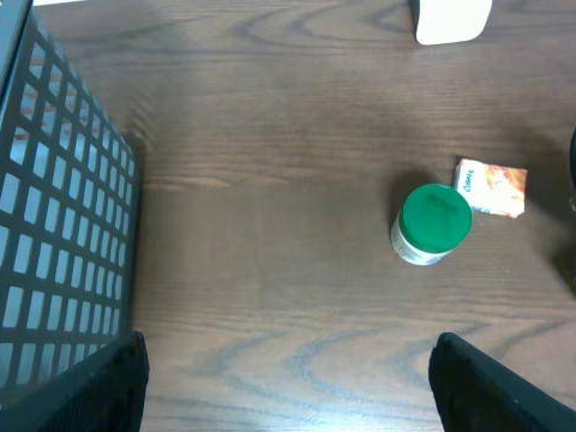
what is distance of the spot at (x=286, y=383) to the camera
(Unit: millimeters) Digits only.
419

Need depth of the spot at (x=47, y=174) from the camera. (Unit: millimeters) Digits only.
289

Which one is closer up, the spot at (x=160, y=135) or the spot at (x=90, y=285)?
spot at (x=90, y=285)

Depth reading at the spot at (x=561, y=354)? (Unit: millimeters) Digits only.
403

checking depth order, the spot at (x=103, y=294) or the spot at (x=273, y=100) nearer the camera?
spot at (x=103, y=294)

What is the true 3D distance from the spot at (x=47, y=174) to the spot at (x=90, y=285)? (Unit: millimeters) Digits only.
114

